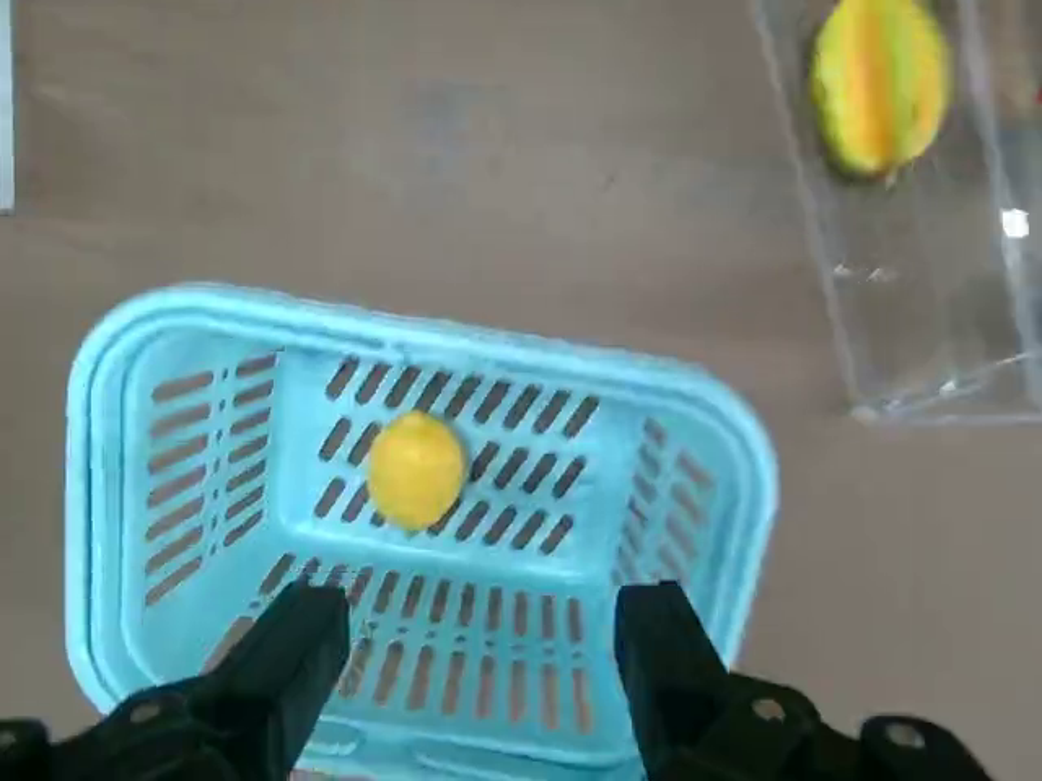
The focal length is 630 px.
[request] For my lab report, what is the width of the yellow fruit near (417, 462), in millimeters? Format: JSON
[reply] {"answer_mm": 72}
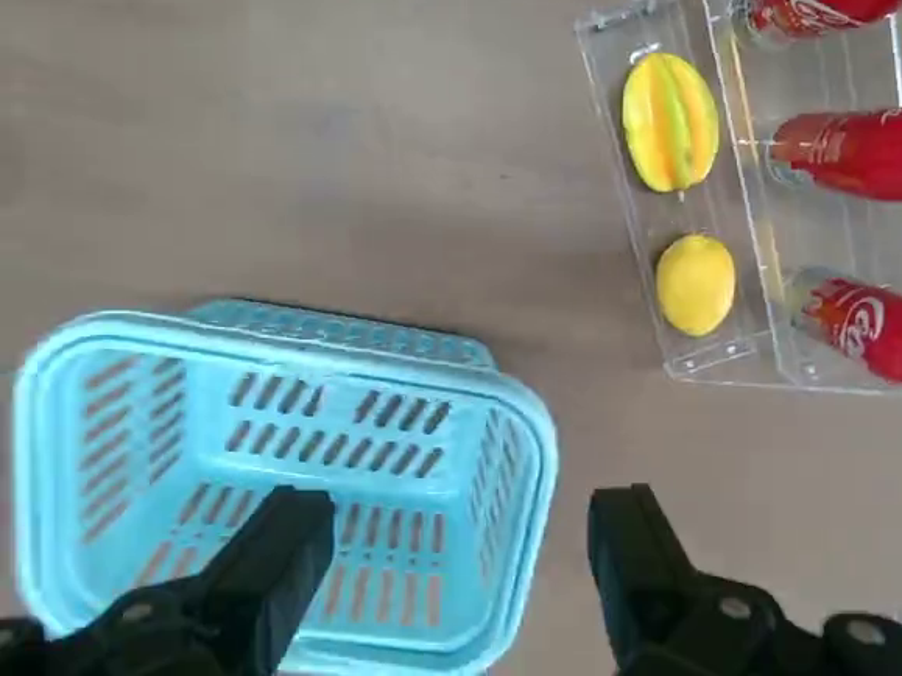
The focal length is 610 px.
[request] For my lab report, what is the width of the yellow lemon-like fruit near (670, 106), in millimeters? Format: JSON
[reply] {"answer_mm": 70}
